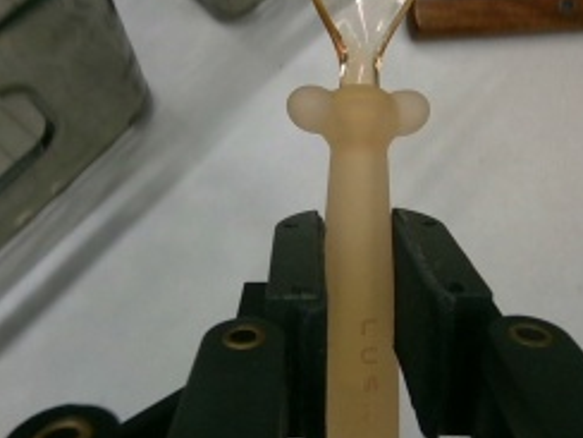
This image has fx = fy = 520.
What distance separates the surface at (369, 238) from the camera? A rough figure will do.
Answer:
about 0.08 m
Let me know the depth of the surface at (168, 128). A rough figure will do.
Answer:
about 0.19 m
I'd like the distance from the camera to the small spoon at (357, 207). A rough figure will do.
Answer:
about 0.08 m
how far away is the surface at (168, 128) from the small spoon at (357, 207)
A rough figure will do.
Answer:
about 0.12 m
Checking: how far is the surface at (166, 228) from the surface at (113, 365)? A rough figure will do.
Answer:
about 0.05 m
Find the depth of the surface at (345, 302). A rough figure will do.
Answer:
about 0.08 m
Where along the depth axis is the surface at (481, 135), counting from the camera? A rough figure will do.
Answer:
about 0.19 m
